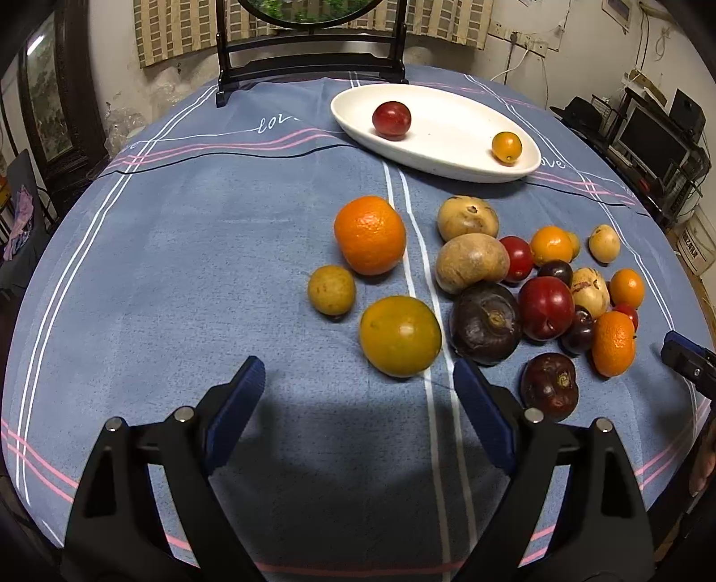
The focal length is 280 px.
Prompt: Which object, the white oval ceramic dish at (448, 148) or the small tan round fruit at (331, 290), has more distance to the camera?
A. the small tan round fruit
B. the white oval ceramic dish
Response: B. the white oval ceramic dish

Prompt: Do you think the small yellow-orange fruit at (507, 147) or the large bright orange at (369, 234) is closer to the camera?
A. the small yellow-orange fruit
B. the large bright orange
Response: B. the large bright orange

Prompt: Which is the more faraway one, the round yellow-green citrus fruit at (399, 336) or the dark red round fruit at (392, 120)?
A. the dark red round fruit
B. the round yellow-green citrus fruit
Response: A. the dark red round fruit

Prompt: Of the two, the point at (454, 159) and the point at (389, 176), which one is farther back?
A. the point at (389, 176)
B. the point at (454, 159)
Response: B. the point at (454, 159)

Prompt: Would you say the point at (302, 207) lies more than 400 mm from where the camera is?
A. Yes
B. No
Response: B. No

